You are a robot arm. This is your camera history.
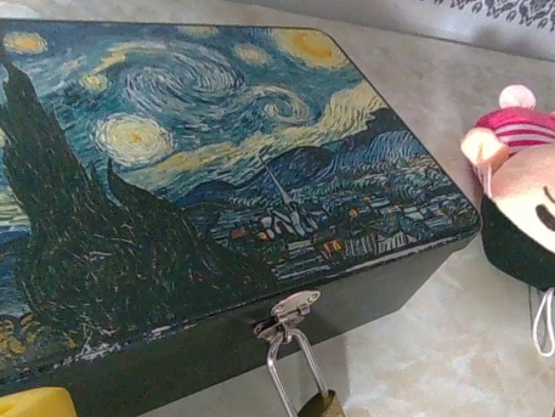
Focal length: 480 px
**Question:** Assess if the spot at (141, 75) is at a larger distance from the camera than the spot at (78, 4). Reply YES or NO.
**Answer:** NO

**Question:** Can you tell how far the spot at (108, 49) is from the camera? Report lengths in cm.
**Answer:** 24.4 cm

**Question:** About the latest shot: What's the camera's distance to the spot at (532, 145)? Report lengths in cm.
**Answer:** 36.1 cm

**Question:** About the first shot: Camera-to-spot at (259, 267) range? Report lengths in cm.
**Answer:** 18.4 cm

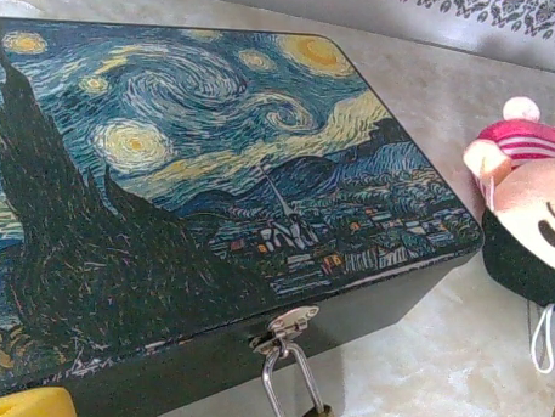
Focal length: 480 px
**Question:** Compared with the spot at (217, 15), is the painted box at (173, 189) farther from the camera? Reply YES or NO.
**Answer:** NO

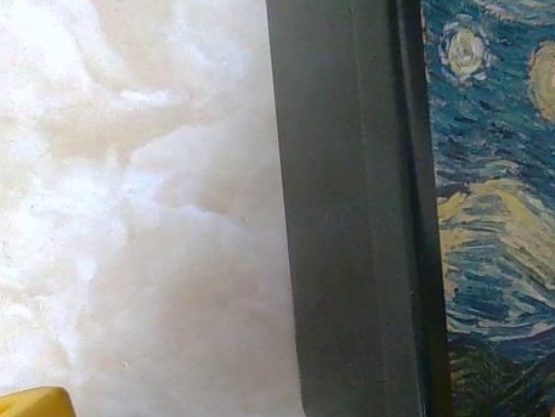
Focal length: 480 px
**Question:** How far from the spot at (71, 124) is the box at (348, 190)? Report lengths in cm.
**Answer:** 9.1 cm

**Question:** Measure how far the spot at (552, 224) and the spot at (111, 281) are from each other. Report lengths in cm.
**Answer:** 12.1 cm

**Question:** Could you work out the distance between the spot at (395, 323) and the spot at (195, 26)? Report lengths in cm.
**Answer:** 11.9 cm

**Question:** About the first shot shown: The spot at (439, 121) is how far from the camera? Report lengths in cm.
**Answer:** 46.8 cm

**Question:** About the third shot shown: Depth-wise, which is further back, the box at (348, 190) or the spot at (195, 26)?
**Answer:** the spot at (195, 26)

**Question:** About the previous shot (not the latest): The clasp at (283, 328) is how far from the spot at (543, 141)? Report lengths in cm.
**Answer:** 29.7 cm

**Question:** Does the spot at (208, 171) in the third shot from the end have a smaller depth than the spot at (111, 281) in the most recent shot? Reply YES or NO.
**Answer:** NO

